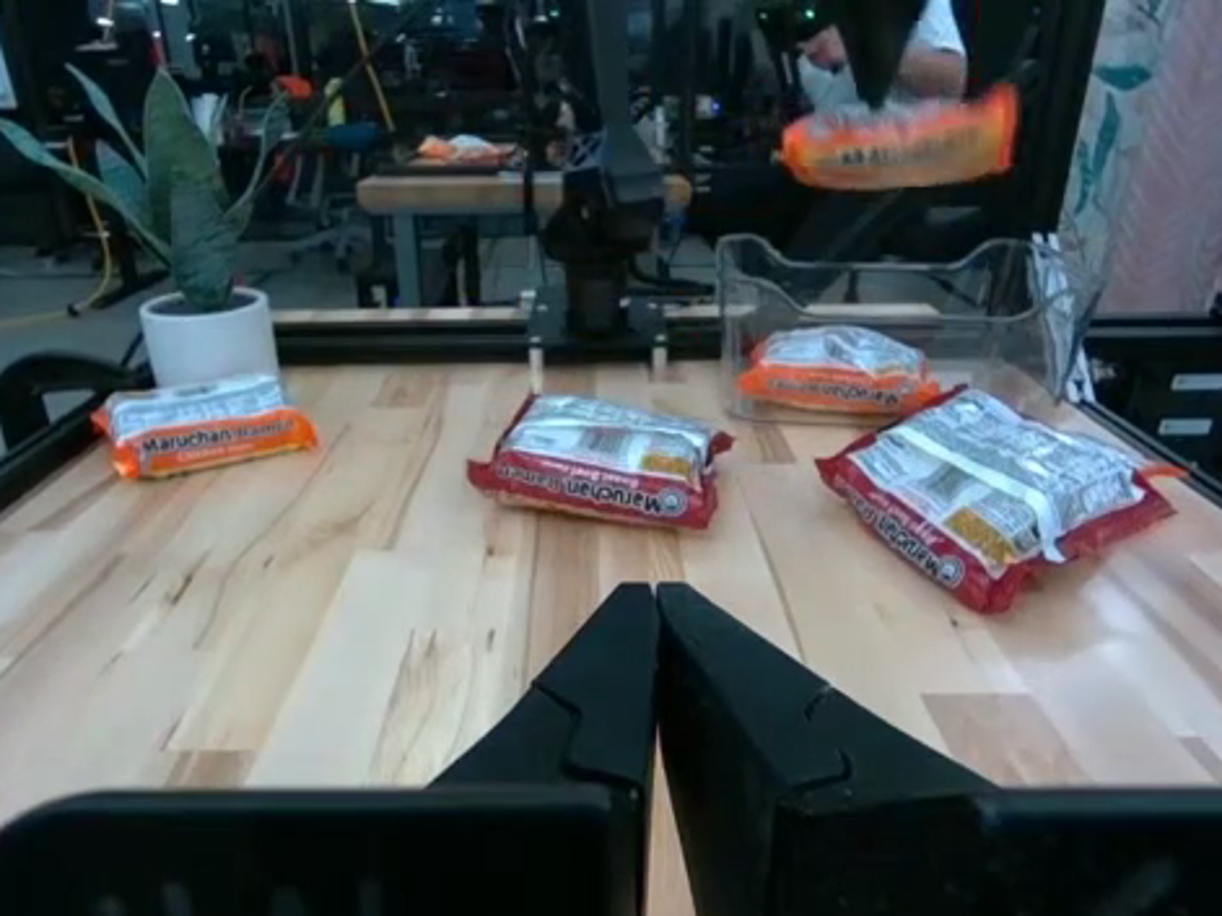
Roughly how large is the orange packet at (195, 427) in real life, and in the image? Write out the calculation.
Actual size ≈ 12.2 cm
Opposite edges: (110, 439), (302, 412)
Size in pixels = √((302 - 110)² + (439 - 412)²) = 194 px
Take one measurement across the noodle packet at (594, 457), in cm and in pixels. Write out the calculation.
Actual size ≈ 13.1 cm
Opposite edges: (500, 443), (713, 476)
Size in pixels = √((713 - 500)² + (476 - 443)²) = 216 px
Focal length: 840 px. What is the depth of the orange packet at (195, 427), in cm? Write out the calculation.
Distance from the camera = focal length × actual size / size in pixels = 840 × 12.2 / 194 = 52.8 cm
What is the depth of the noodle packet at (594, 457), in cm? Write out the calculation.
Distance from the camera = focal length × actual size / size in pixels = 840 × 13.1 / 216 = 50.9 cm
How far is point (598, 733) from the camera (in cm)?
6.6
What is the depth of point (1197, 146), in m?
3.072
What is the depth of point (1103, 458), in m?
0.448
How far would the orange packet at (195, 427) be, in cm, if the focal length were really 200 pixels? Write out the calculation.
Distance from the camera = focal length × actual size / size in pixels = 200 × 12.2 / 194 = 12.6 cm
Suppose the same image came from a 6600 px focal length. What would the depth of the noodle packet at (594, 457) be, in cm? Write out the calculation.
Distance from the camera = focal length × actual size / size in pixels = 6600 × 13.1 / 216 = 400.3 cm
